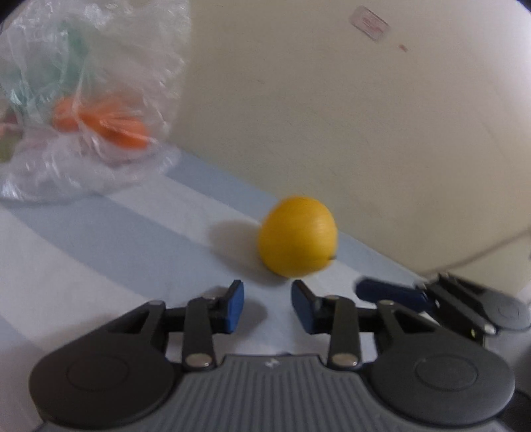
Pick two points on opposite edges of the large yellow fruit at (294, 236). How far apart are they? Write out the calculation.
Real size: about 5.7 cm
Edge pixels: (259, 236), (337, 236)
Apparent size = 337 - 259 = 78 px
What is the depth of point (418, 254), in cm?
33.0
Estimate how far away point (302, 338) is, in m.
0.17
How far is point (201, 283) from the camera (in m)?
0.16
